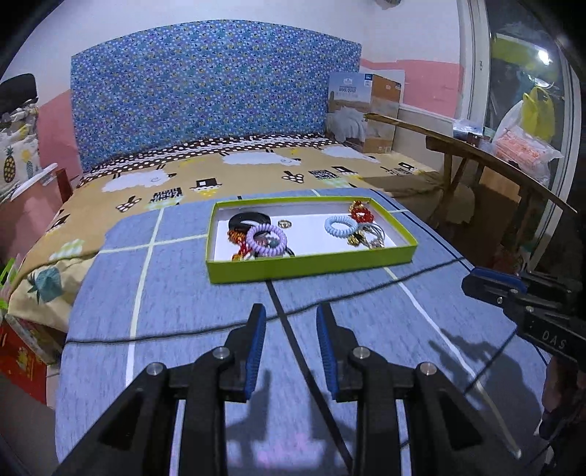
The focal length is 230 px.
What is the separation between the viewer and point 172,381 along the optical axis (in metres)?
0.065

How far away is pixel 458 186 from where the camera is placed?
2.826 feet

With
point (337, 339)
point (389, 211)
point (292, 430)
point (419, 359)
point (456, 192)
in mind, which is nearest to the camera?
point (337, 339)

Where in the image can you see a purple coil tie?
(266,237)

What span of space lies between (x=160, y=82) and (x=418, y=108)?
5.188 feet

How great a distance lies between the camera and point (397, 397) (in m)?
0.064

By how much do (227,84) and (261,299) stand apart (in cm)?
134.4

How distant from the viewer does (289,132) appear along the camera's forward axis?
4.528ft

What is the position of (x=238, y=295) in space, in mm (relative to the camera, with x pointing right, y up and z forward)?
(-56, -47, 235)

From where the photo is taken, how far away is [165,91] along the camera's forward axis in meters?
0.888

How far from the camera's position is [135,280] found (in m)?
0.236

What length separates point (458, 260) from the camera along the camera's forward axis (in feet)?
1.011

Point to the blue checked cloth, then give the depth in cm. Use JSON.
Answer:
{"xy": [175, 292], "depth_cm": 23.0}

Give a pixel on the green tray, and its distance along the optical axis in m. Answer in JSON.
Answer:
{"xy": [311, 266], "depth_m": 0.256}

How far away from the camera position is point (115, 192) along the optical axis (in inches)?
24.84

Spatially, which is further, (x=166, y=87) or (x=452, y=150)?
(x=166, y=87)

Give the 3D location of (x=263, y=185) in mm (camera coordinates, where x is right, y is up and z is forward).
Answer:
(-82, 207, 678)

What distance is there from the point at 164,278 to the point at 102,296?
0.303 feet

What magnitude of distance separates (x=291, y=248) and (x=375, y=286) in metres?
0.121

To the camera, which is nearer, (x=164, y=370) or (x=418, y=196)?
(x=164, y=370)
